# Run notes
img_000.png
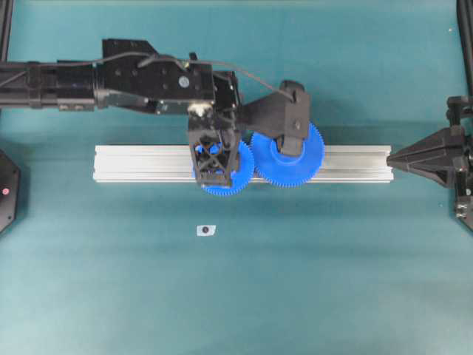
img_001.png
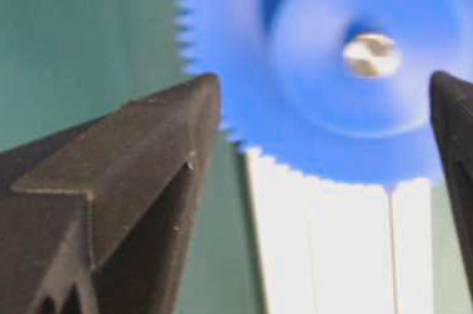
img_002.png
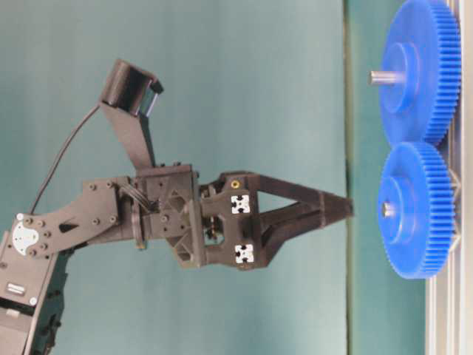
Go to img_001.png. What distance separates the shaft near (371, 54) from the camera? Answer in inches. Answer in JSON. {"estimate_in": 8}
